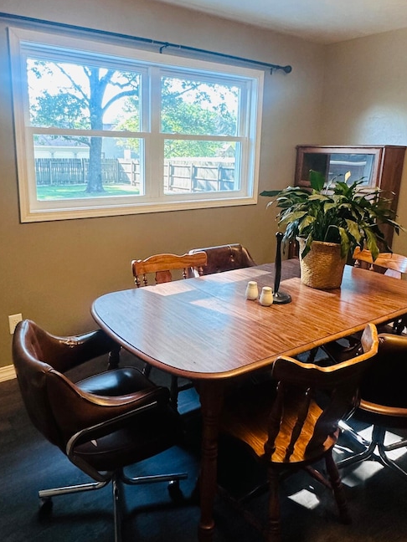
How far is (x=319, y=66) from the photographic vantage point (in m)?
3.78

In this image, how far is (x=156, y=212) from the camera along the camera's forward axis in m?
3.11

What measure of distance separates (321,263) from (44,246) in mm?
1750

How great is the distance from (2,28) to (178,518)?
105 inches

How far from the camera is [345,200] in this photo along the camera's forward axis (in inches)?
79.4

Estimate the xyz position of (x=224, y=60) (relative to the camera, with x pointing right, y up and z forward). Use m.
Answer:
(0.17, 1.70, 3.16)

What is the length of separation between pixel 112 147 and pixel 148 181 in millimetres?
379

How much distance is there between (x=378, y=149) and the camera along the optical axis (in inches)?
125

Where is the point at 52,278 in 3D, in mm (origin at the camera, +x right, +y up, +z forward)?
(-1032, -51, 2732)

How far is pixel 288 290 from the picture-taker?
2162mm

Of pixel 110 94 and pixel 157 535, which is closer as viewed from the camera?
pixel 157 535

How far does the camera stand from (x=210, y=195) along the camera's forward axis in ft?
11.5

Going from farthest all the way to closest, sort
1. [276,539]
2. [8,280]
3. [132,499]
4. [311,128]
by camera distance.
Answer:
1. [311,128]
2. [8,280]
3. [132,499]
4. [276,539]

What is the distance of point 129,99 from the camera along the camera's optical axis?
114 inches

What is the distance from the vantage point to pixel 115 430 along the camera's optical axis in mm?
1414

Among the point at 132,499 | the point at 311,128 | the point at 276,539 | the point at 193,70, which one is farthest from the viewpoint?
the point at 311,128

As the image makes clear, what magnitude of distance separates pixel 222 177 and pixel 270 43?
121 cm

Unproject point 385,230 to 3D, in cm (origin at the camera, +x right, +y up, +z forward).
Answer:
(152, 35, 341)

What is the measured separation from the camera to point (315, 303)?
1.99 meters

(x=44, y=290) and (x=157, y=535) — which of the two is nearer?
(x=157, y=535)

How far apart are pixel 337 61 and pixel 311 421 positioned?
11.1 feet

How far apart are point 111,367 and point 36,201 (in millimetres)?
1324
